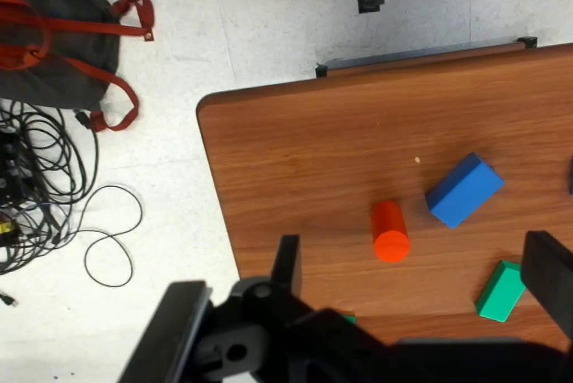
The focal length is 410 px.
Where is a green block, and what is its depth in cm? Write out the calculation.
Position in the image: (504, 289)
Edge pixels: (487, 284), (517, 300)
Size in pixels = √((517 - 487)² + (300 - 284)²) = 34 px
Real size ≈ 3.4 cm
Depth = focal length · real size / size in pixels = 410 · 3.4 / 34 = 41.0 cm
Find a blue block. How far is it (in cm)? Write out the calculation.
Position in the image: (471, 183)
Edge pixels: (436, 216), (489, 167)
Size in pixels = √((489 - 436)² + (216 - 167)²) = 72 px
Real size ≈ 6.0 cm
Depth = focal length · real size / size in pixels = 410 · 6.0 / 72 = 34.2 cm
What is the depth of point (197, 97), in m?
1.110
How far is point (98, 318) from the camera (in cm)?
146.7
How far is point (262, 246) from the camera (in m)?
0.411
